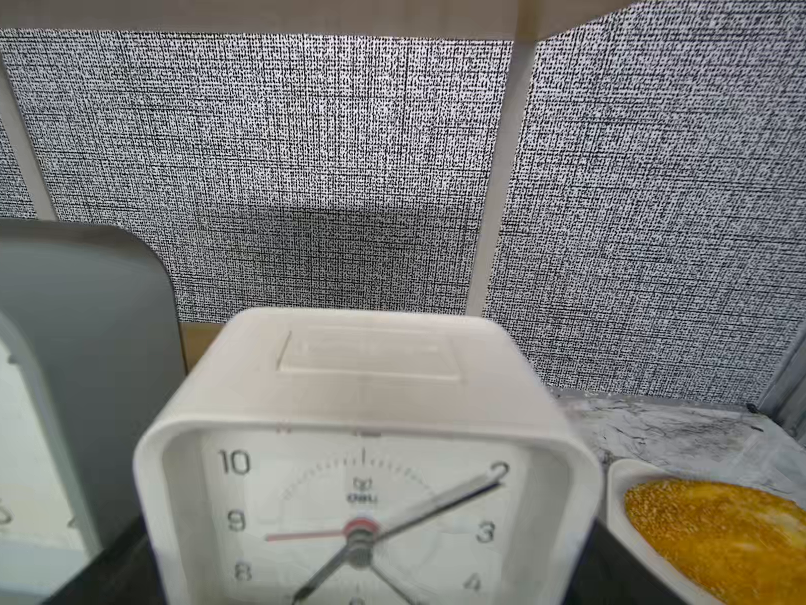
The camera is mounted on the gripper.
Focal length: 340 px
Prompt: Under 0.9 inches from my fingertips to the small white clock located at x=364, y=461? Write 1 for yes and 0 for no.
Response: 0

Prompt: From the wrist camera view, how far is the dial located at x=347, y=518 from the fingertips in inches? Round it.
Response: 1 inch

